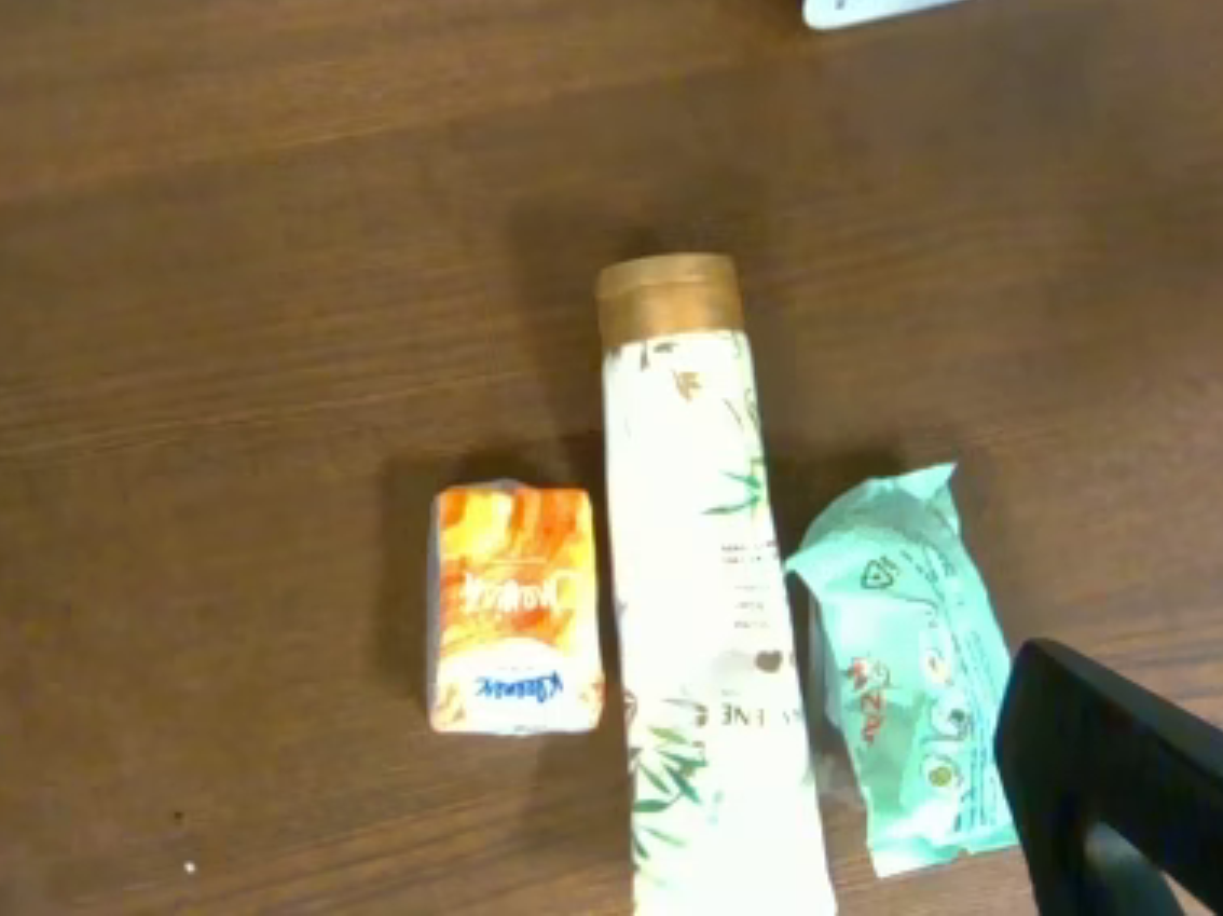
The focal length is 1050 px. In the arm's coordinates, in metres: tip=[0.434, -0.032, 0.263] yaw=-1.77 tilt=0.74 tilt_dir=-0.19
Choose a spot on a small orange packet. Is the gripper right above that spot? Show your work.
Small orange packet: at (519, 678)
Spot straight below the gripper: (485, 666)
Offset right in the image ≈ 0.010 m
Offset up in the image ≈ -0.004 m
Image right, in the arm's axes = (cos(yaw), sin(yaw)) = (cos(-1.77), sin(-1.77)) = (-0.198, -0.980)
Image up, in the arm's axes = (-sin(yaw), cos(yaw)) = (0.980, -0.198)
Move = offset right × image right + offset up × image up = 0.010 × (-0.198, -0.980) + (-0.004) × (0.980, -0.198) = (-0.006, -0.009) m
Goal = tip + move = (0.434, -0.032) + (-0.006, -0.009) = (0.428, -0.041) m
Length of the move = √((-0.006)² + (-0.009)²) = 0.011 m
Lined up (within 0.02 m)? 0.011 < 0.02, so yes
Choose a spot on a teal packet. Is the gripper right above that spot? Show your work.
Teal packet: at (907, 668)
Spot straight below the gripper: (485, 666)
Offset right in the image ≈ 0.126 m
Offset up in the image ≈ 0.000 m
Image right, in the arm's axes = (cos(yaw), sin(yaw)) = (cos(-1.77), sin(-1.77)) = (-0.198, -0.980)
Image up, in the arm's axes = (-sin(yaw), cos(yaw)) = (0.980, -0.198)
Move = offset right × image right + offset up × image up = 0.126 × (-0.198, -0.980) + 0.000 × (0.980, -0.198) = (-0.025, -0.123) m
Goal = tip + move = (0.434, -0.032) + (-0.025, -0.123) = (0.409, -0.155) m
Length of the move = √((-0.025)² + (-0.123)²) = 0.126 m
Lined up (within 0.02 m)? 0.126 ≥ 0.02, so no
